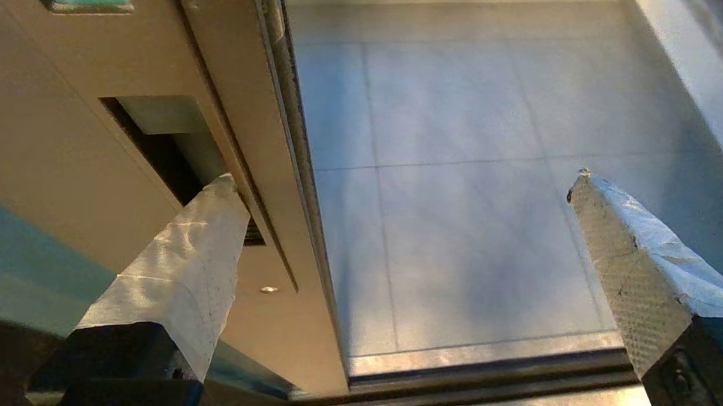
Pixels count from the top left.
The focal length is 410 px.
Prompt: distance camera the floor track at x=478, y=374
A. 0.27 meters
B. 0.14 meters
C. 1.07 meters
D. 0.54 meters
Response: C

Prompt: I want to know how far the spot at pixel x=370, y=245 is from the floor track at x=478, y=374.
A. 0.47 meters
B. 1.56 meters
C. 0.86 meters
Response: A

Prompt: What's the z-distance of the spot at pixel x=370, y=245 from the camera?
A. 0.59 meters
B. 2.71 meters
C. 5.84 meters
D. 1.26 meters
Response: D

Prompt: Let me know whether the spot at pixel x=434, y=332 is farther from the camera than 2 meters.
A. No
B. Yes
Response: A

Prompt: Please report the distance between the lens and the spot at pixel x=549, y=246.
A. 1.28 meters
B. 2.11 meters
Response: A

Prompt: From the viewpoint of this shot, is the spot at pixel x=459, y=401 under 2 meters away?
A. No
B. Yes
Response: B

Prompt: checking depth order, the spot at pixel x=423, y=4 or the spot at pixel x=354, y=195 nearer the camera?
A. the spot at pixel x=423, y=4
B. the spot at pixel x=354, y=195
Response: B

